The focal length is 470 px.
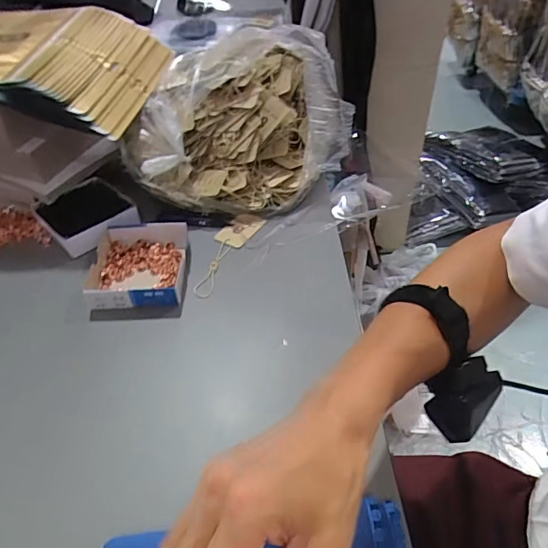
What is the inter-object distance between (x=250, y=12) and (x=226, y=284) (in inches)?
40.64

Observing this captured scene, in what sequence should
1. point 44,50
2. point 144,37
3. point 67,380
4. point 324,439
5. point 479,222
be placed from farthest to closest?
point 479,222, point 144,37, point 44,50, point 67,380, point 324,439

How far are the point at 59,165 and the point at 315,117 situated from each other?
338 mm

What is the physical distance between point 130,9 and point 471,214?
119.4cm

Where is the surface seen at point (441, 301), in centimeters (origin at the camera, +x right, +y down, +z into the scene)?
(11.5, 1.9, 32.1)

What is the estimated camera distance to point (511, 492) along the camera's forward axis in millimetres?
449

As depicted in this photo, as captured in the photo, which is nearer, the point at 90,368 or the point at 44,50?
the point at 90,368

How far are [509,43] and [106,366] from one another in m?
2.268

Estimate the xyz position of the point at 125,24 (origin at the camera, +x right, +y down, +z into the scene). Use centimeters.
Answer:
(-20.5, -34.3, 64.4)

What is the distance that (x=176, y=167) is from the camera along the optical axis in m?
0.579

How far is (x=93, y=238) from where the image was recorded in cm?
55.5

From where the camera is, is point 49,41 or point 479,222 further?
point 479,222

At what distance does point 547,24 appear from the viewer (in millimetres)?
1729

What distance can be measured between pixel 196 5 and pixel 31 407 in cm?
108.4

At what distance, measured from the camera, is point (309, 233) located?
0.588 metres

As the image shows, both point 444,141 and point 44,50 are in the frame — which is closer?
point 44,50

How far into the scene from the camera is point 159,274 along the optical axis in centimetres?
53.5

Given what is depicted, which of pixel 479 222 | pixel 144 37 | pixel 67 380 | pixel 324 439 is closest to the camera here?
pixel 324 439

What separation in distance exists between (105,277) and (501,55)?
2.190m

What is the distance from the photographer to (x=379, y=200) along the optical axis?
0.943 metres

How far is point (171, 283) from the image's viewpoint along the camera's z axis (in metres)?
0.523

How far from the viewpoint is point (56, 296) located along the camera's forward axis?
50.4 centimetres

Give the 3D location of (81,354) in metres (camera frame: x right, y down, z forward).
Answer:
(-0.193, 0.081, 0.469)
